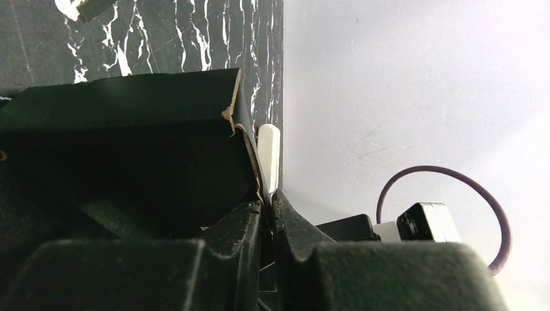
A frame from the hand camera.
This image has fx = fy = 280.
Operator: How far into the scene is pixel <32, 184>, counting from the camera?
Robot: In this image, the depth of pixel <32, 184> is roughly 0.102 m.
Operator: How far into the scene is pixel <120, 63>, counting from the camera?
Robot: In this image, the depth of pixel <120, 63> is roughly 0.149 m.
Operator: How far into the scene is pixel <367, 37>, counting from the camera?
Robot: In this image, the depth of pixel <367, 37> is roughly 0.600 m.
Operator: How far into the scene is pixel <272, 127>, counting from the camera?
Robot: In this image, the depth of pixel <272, 127> is roughly 0.433 m.
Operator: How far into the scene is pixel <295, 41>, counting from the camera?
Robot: In this image, the depth of pixel <295, 41> is roughly 0.633 m.
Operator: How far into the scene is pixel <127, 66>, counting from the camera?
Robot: In this image, the depth of pixel <127, 66> is roughly 0.154 m.
